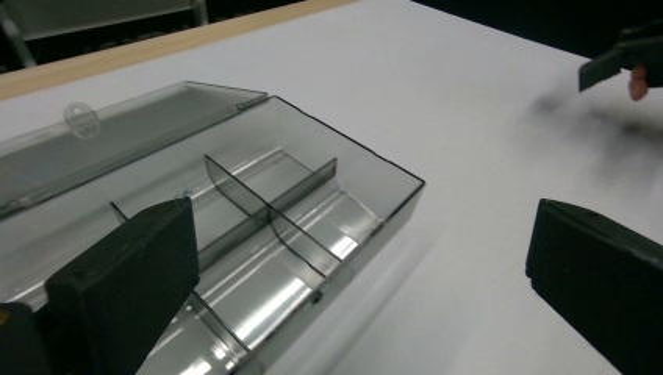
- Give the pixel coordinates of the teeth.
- teeth not found
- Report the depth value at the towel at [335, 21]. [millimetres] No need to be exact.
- can't see any towel
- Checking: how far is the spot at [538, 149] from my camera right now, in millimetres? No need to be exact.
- 307 mm
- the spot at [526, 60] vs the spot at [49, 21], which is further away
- the spot at [49, 21]
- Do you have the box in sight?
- yes
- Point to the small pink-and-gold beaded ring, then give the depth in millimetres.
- not found
